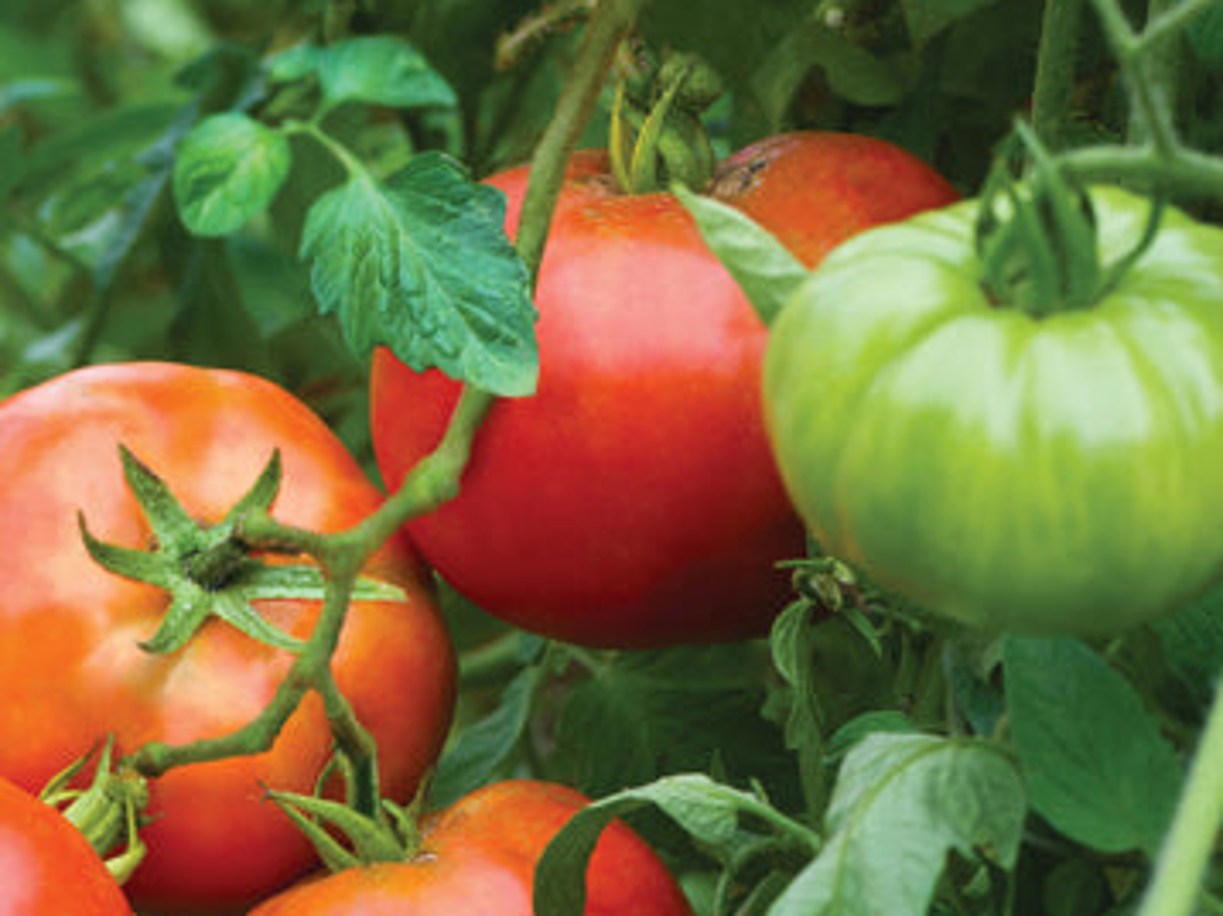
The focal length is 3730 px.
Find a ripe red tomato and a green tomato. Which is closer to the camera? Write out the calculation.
Ripe red tomato: at (640, 408), depth: about 63.1 cm
Green tomato: at (1033, 418), depth: about 50.1 cm
Compare the depths: 50.1 < 63.1
Closer to the camera: green tomato
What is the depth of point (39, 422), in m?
0.672
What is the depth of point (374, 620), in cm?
66.0
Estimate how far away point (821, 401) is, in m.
0.520
